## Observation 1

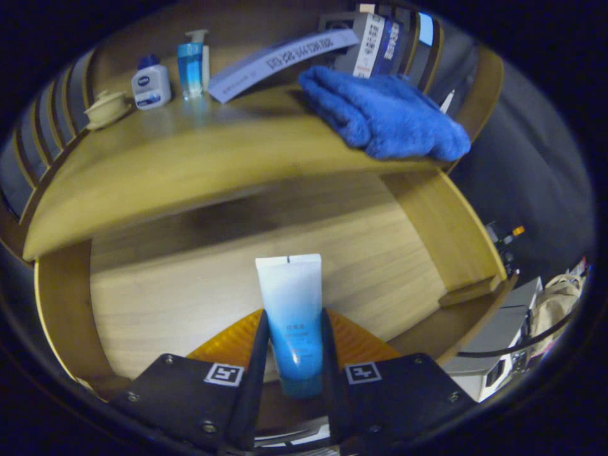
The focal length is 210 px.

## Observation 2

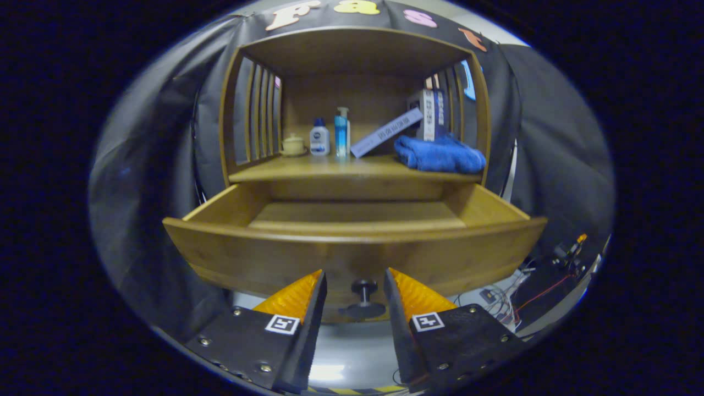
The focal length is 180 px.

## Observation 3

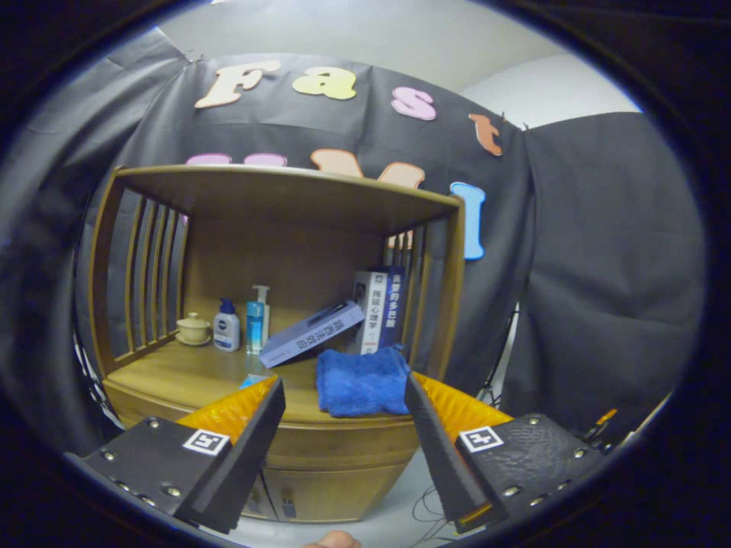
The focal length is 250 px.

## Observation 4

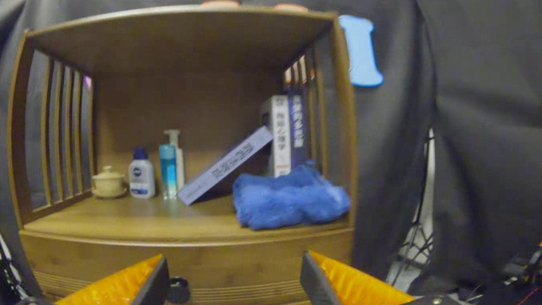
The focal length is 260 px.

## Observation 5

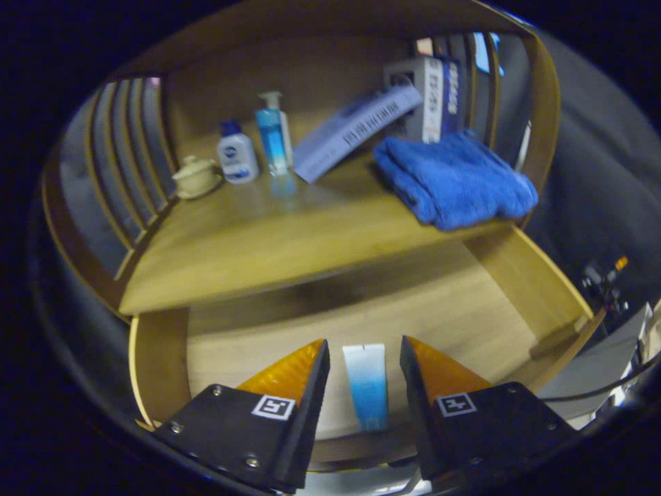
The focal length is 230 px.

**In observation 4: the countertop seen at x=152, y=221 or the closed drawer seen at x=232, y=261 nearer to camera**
closed drawer

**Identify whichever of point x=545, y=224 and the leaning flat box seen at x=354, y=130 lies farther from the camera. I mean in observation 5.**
point x=545, y=224

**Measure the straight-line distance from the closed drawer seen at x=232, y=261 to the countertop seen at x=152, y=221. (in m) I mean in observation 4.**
0.162

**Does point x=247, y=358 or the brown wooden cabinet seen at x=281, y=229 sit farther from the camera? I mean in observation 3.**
brown wooden cabinet seen at x=281, y=229

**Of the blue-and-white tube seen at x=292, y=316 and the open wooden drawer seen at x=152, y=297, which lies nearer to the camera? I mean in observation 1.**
blue-and-white tube

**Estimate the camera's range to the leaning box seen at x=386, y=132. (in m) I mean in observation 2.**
0.447

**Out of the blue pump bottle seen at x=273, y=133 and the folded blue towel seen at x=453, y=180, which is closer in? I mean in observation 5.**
folded blue towel

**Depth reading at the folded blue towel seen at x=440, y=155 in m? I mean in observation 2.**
0.297

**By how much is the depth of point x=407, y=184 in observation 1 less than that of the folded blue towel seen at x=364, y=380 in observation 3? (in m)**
0.064

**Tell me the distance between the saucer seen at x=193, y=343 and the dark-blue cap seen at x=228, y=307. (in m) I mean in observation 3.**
0.138

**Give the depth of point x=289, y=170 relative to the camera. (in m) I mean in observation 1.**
0.151

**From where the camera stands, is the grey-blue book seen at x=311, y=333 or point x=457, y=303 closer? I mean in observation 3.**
point x=457, y=303

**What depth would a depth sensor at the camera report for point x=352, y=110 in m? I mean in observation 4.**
0.375

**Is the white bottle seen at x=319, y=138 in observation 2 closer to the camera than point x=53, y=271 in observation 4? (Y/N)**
N

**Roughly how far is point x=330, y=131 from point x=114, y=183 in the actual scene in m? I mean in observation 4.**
0.496

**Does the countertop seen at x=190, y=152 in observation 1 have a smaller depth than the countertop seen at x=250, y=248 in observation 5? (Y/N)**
Y

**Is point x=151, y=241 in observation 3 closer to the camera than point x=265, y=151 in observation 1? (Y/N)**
N

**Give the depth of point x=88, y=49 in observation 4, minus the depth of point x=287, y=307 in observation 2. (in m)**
0.313

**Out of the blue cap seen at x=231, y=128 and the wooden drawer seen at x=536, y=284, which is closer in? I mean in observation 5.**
wooden drawer

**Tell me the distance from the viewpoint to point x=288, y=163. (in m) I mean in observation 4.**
0.546

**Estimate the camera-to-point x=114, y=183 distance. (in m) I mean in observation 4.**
0.533

